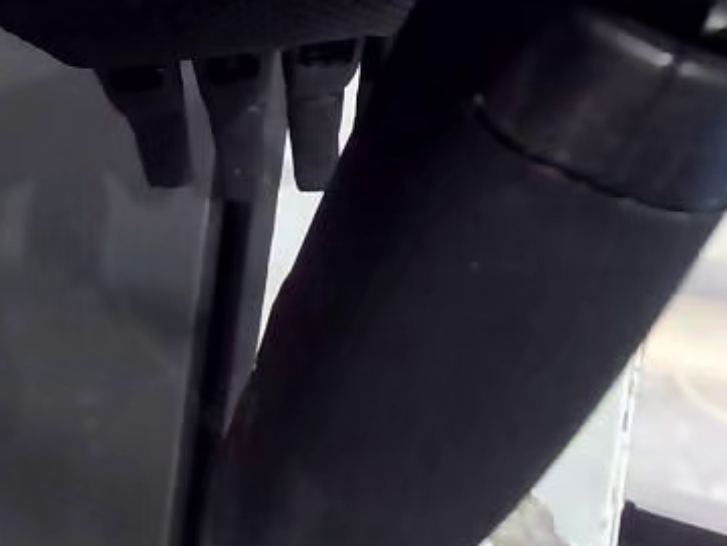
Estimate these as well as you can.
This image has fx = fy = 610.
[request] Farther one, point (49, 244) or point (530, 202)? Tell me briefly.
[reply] Of point (49, 244) and point (530, 202), the more distant from the viewpoint is point (49, 244).
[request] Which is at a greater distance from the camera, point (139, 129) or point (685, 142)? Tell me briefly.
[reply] Of the pair point (139, 129) and point (685, 142), the one farther out is point (139, 129).
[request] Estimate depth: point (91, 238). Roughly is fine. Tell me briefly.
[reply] From where the picture was taken, point (91, 238) is about 307 millimeters away.
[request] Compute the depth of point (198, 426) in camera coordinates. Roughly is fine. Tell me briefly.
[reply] Point (198, 426) is at a depth of 274 millimeters.
